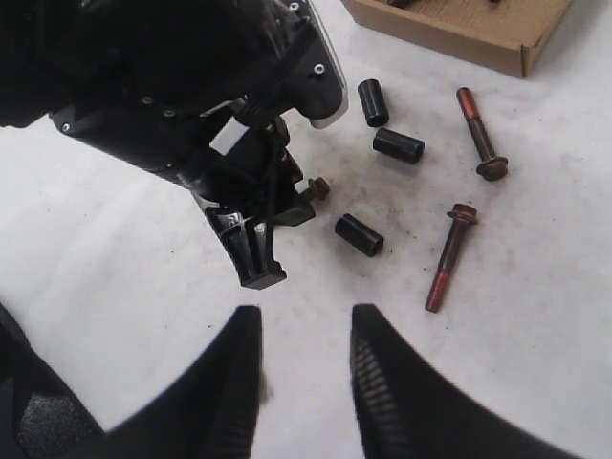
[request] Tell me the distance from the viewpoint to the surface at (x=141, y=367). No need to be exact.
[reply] Roughly 40 centimetres
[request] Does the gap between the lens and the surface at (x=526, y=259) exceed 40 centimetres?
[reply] No
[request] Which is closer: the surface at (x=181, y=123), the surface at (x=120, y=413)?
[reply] The surface at (x=181, y=123)
